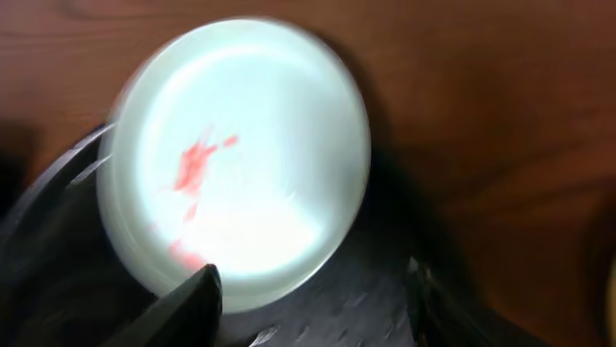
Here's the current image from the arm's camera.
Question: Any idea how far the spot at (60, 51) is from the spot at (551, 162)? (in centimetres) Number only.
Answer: 43.9

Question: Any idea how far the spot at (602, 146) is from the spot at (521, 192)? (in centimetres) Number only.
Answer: 5.4

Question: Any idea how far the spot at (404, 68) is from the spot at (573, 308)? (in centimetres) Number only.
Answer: 17.6

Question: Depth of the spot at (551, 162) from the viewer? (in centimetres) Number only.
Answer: 18.9

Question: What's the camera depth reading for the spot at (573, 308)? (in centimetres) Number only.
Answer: 16.7

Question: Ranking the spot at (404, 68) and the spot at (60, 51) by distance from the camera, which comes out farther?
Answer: spot at (60, 51)

